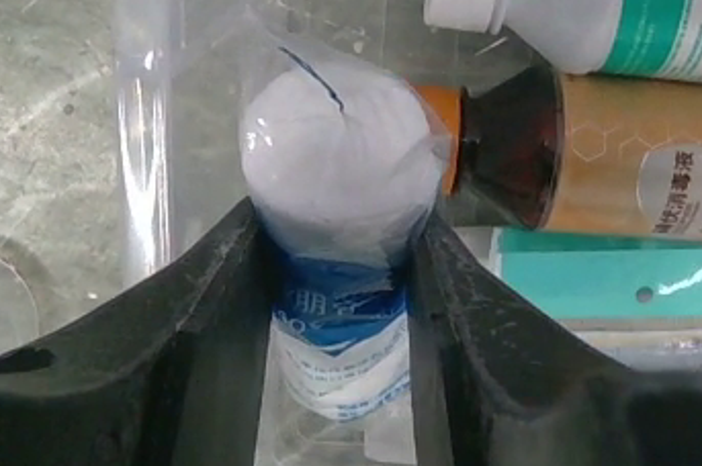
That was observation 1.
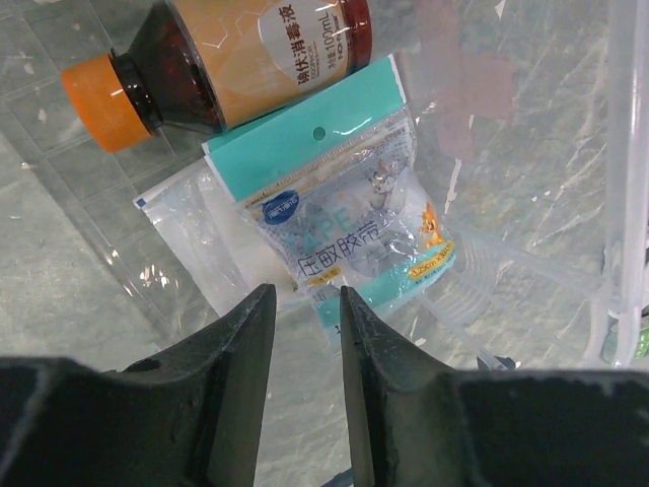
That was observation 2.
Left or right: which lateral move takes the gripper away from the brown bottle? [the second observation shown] right
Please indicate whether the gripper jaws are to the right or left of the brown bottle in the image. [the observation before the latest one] left
